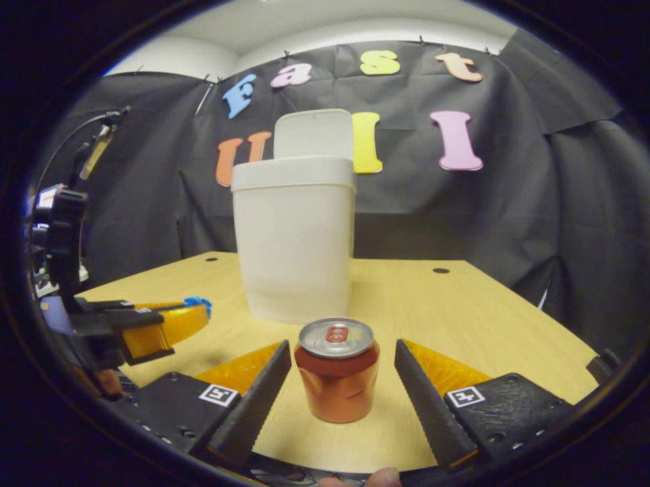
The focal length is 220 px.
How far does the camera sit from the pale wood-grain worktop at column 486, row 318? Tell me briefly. Approximately 293 mm.
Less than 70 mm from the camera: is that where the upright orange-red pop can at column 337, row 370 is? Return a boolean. false
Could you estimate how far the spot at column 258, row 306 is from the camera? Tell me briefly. Maybe 365 mm.
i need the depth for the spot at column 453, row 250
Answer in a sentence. It's about 706 mm away.
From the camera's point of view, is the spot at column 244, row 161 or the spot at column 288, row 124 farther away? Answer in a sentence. It would be the spot at column 244, row 161.
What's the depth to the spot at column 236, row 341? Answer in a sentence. It's roughly 285 mm from the lens.
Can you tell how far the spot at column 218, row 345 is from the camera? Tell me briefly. Maybe 268 mm.
